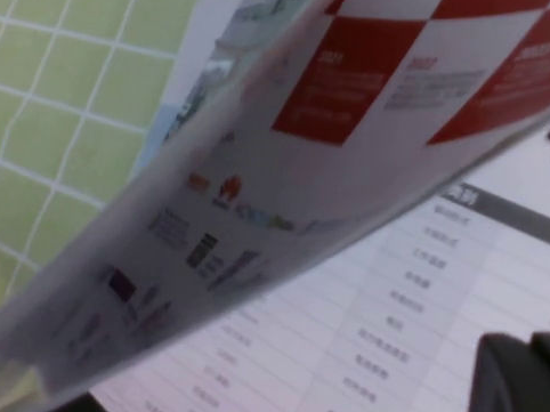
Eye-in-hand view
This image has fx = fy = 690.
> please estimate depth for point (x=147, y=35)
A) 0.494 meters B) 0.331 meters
B
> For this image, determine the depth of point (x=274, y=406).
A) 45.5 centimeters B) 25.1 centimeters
B
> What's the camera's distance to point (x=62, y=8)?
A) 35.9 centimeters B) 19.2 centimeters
A
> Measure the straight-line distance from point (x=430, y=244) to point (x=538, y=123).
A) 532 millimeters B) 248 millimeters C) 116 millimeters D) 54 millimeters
D
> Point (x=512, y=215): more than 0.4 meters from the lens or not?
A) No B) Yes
A
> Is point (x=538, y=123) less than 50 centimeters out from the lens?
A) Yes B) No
A
